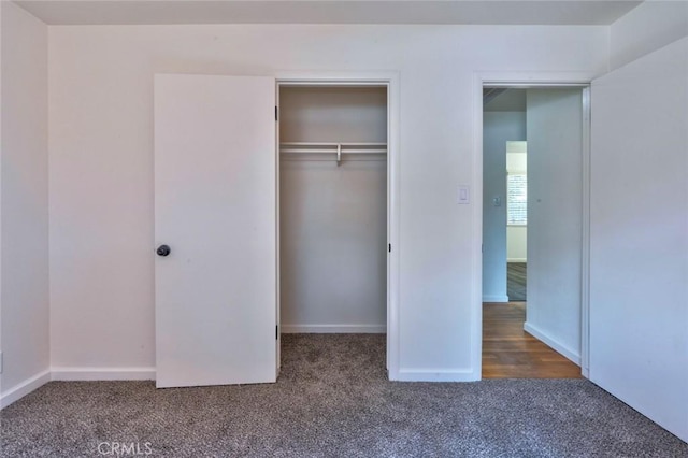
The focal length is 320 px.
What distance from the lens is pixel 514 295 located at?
4531 mm

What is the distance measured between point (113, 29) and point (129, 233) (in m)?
1.39

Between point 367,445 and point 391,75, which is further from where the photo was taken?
point 391,75

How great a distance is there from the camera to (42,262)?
214 centimetres

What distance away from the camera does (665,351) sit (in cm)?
173

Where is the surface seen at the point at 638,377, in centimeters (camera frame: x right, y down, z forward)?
(172, 87, 187)

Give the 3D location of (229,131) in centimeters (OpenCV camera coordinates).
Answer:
(-75, -64, 210)

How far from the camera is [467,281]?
2.21 m

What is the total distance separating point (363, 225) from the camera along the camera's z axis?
123 inches

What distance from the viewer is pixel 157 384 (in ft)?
6.91

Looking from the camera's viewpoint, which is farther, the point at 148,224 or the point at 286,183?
the point at 286,183

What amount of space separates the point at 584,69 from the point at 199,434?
328 centimetres

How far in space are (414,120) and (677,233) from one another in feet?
5.13

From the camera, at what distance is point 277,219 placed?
87.3 inches

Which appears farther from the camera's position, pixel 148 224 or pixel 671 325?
pixel 148 224

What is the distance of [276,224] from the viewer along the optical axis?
7.18 feet

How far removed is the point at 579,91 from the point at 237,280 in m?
2.89

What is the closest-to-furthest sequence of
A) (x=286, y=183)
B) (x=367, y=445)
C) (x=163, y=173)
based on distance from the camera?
(x=367, y=445) < (x=163, y=173) < (x=286, y=183)

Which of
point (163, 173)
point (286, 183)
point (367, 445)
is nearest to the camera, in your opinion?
point (367, 445)

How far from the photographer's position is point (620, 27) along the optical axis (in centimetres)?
211

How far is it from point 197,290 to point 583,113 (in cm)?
302

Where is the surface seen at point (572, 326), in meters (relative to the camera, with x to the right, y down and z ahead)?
(1.83, 0.78, 2.57)

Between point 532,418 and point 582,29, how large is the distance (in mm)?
2518
